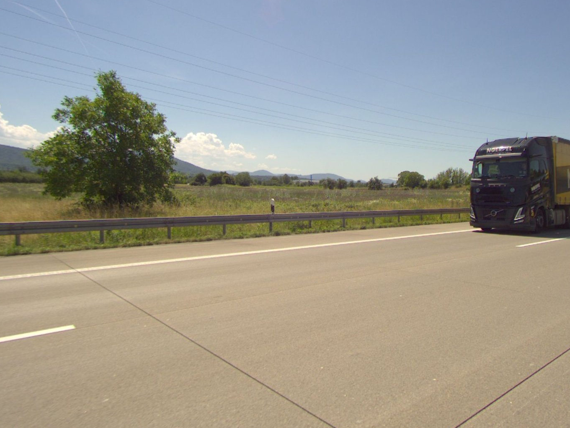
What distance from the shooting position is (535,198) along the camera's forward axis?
1581 centimetres

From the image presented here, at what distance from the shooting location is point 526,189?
618 inches

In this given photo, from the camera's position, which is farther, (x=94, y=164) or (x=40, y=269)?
(x=94, y=164)

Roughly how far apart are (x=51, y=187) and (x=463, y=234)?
844 inches

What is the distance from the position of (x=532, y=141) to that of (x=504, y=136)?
1265 millimetres

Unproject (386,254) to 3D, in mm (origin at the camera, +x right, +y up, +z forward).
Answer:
(2502, -943, 10153)

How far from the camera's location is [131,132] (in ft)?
79.7

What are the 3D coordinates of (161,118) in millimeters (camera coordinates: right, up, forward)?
(-7527, 5663, 25481)

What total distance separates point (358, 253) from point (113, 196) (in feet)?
57.8

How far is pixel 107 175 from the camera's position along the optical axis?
21836 mm

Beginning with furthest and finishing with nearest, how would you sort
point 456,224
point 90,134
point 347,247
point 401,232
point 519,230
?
point 90,134
point 456,224
point 519,230
point 401,232
point 347,247

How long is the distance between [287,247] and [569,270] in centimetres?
658

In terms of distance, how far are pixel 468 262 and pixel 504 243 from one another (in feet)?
14.0

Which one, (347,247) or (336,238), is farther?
(336,238)

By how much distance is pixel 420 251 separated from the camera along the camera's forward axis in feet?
34.8

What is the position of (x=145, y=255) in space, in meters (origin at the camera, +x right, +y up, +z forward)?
(-3.33, -0.94, 10.11)

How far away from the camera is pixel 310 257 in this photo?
9.68 m

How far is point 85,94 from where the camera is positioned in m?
24.3

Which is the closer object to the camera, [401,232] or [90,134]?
[401,232]

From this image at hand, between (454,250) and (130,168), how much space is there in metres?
19.7

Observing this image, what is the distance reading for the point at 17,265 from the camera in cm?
877

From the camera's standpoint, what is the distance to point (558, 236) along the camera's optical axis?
1424 cm

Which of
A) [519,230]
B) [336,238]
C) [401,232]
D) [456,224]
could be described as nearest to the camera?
[336,238]
